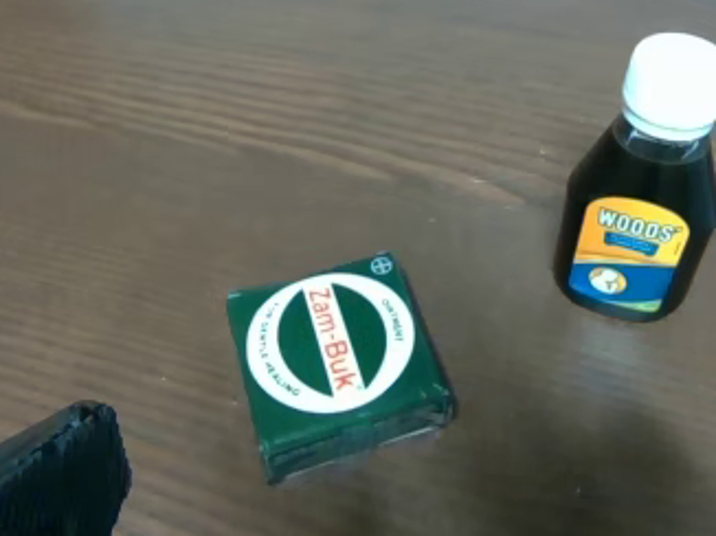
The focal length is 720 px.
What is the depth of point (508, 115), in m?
0.37
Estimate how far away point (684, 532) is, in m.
0.22
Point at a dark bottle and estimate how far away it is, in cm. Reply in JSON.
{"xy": [642, 187], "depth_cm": 23.6}
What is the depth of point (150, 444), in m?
0.24
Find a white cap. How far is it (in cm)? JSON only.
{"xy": [681, 67], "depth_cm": 21.5}
